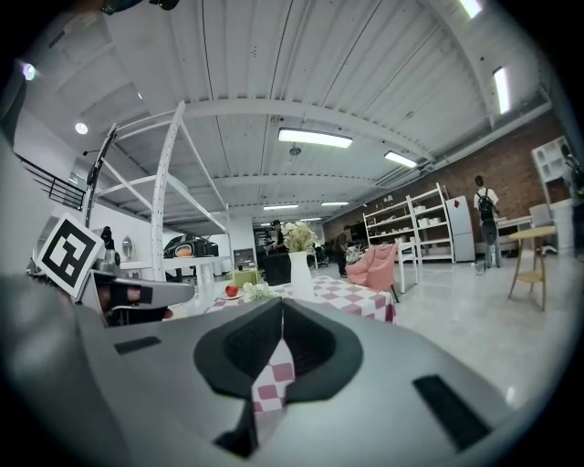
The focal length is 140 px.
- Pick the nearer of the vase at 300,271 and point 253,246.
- Looks like the vase at 300,271.
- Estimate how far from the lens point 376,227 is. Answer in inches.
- Depth: 194.7 in.
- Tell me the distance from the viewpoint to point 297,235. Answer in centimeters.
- It's 53.3 cm away.
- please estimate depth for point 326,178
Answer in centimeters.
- Estimated at 373.1 cm.
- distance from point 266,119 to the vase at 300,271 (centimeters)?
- Just about 219.8 cm.
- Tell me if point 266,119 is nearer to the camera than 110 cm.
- Nope
